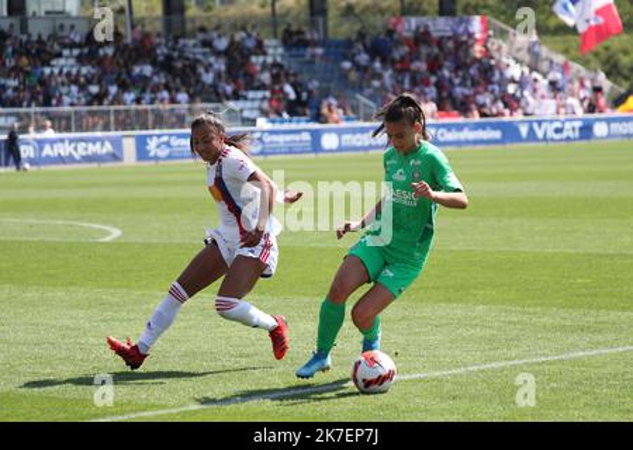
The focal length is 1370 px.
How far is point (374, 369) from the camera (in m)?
9.035
